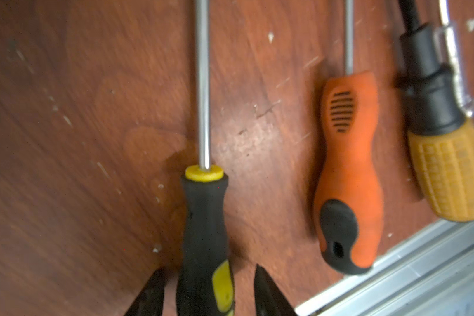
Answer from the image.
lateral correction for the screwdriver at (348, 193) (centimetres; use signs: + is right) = 6
